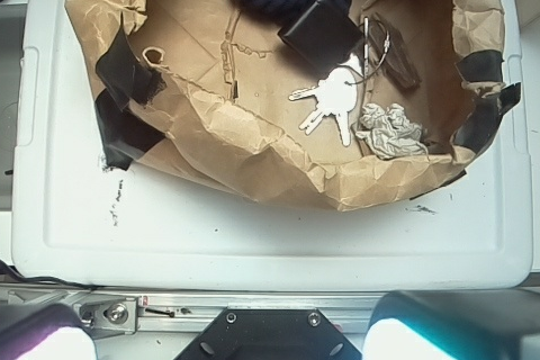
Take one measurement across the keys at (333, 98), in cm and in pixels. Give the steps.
Physical span ≈ 5.0 cm
Opposite edges: (293, 92), (355, 102)
Span in pixels = √((355 - 293)² + (102 - 92)²) = 63 px
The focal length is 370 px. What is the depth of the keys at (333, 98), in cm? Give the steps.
Distance = focal length · physical span / span in pixels = 370 · 5.0 / 63 = 29.4 cm
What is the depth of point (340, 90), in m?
0.295
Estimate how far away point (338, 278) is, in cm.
28.5
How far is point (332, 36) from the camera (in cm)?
26.7
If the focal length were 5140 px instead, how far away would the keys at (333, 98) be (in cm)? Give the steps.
Distance = focal length · physical span / span in pixels = 5140 · 5.0 / 63 = 407.9 cm
